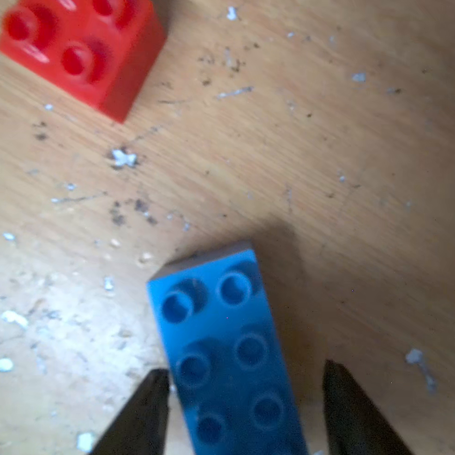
To reach the small red square near <83, 33>, the hand has to go left.
Looking through the wrist camera, the vertical separation between the gripper's forward line and the small red square near <83, 33> is 9 centimeters up.
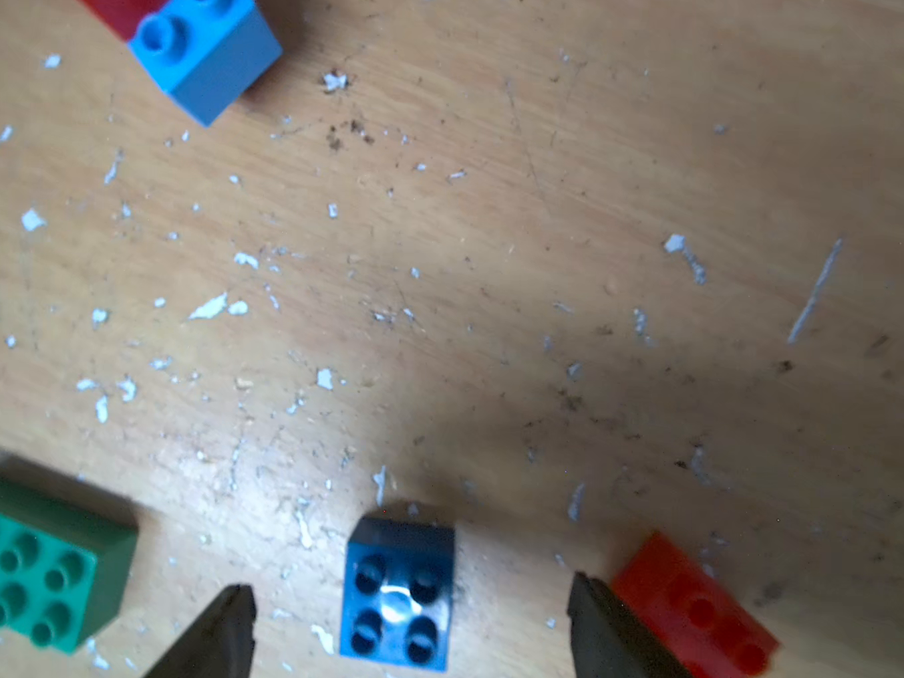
To reach the green brick near <12, 556>, the hand has to go left.
Looking through the wrist camera, the vertical separation between the gripper's forward line and the light-blue brick near <203, 46> is 10 centimeters up.
